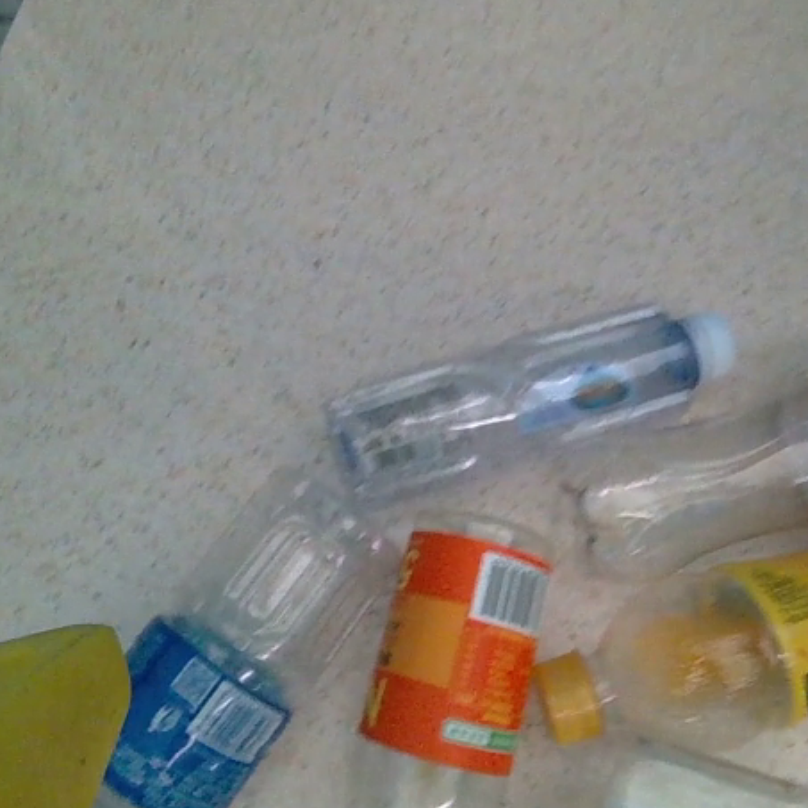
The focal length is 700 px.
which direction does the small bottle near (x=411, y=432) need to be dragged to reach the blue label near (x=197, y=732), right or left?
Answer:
Left
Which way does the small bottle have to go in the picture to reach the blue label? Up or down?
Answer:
Down
